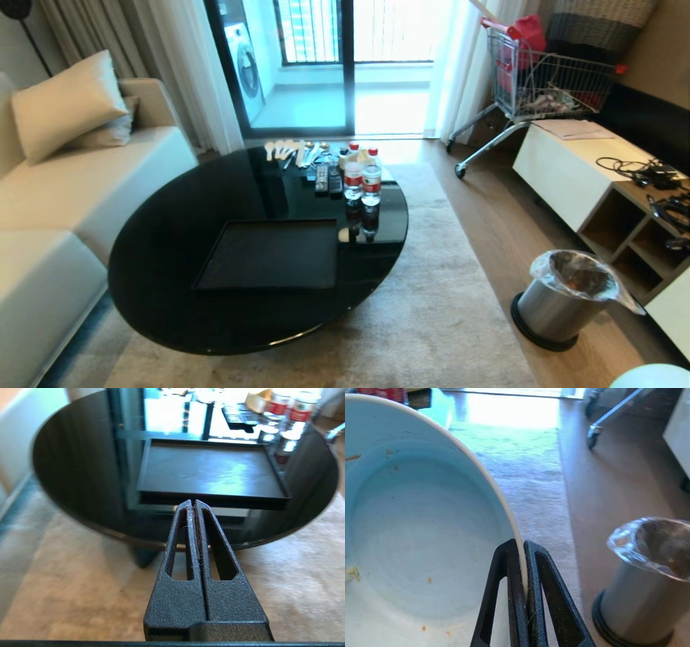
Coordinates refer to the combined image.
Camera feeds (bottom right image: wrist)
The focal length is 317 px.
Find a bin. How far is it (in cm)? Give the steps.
Pixel: (651, 599)
Edge pixels: (631, 521), (678, 621)
Size in the image = √((678 - 631)² + (621 - 521)²) = 110 px
Actual size ≈ 27.5 cm
Distance from the camera = focal length · actual size / size in the image = 317 · 27.5 / 110 = 79.2 cm
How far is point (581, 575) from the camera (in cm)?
106.1
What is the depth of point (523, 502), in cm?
129.8
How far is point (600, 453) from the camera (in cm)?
160.6
